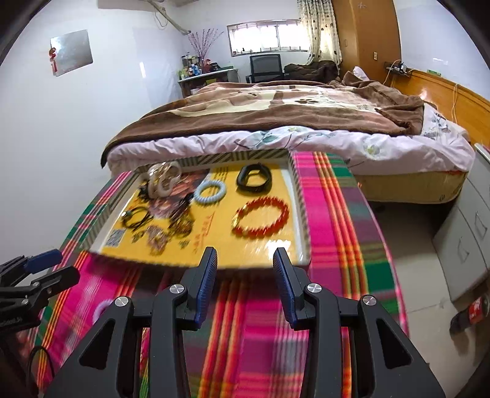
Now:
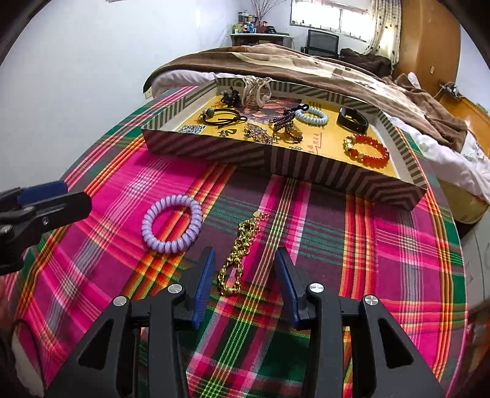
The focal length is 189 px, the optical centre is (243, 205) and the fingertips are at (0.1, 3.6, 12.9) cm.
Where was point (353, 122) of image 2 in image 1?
[249, 185]
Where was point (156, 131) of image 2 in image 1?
[89, 249]
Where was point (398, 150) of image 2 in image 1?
[299, 203]
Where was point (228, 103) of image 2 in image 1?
[143, 197]
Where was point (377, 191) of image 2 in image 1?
[249, 273]
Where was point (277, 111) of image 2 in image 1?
[180, 196]
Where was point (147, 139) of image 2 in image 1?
[87, 254]
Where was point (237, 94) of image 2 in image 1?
[147, 188]
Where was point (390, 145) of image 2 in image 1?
[296, 195]
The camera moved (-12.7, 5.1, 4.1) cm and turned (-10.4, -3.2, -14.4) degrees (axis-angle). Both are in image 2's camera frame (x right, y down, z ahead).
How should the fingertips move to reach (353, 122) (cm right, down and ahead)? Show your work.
Match in image 1: (249, 185)
Lens distortion: too large to triangulate
Depth ≈ 22.9 cm
Right of the camera ≈ 16.5 cm
Down from the camera ≈ -12.5 cm
From the fingertips = (right, down, depth) − fingertips = (16.5, -12.5, 22.9) − (0.1, 3.6, 12.9) = (16.4, -16.1, 10.0) cm
Between the fingers? no
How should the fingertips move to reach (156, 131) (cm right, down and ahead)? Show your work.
Match in image 1: (89, 249)
Lens distortion: too large to triangulate
Depth ≈ 17.6 cm
Right of the camera ≈ -9.4 cm
Down from the camera ≈ -8.0 cm
From the fingertips = (right, down, depth) − fingertips = (-9.4, -8.0, 17.6) − (0.1, 3.6, 12.9) = (-9.5, -11.6, 4.7) cm
Between the fingers? no
